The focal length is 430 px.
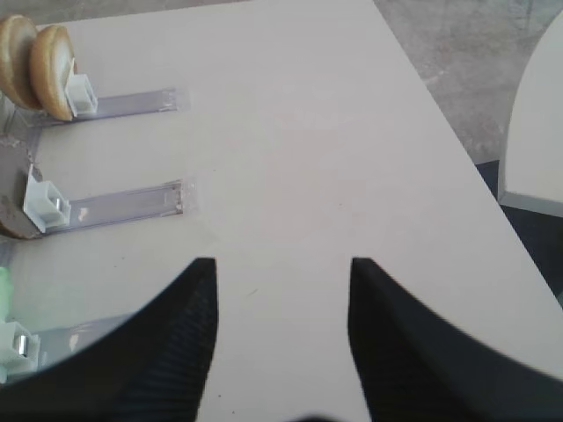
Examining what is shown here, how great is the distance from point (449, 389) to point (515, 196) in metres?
0.38

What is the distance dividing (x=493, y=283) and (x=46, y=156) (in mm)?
406

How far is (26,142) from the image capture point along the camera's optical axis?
415 mm

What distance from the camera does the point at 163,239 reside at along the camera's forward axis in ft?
1.15

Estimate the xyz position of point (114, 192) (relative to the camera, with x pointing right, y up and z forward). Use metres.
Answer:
(-0.149, 0.004, 0.380)

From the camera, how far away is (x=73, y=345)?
0.972ft

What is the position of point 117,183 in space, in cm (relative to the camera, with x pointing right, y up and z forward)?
(-15.0, 1.3, 38.8)

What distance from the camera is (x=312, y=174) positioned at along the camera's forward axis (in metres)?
0.40

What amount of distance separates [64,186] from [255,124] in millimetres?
187

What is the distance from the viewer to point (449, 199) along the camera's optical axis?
1.256ft

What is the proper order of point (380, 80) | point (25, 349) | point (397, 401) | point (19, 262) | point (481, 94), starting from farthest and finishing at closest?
point (481, 94) > point (380, 80) > point (19, 262) > point (25, 349) > point (397, 401)

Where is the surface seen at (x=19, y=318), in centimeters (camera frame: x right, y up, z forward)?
(-18.8, -8.6, 30.8)

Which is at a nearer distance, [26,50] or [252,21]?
[26,50]

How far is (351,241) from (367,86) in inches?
8.16

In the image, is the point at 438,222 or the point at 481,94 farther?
the point at 481,94

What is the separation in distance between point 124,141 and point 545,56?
48.9cm

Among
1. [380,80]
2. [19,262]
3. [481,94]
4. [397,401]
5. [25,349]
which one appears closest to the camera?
[397,401]

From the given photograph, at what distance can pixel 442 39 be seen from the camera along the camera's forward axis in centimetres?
177.5

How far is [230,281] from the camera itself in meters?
0.33

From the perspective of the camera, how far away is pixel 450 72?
1.64 metres

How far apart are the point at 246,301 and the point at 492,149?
4.295 ft

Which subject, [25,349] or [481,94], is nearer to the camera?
[25,349]

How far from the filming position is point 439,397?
2.45 inches
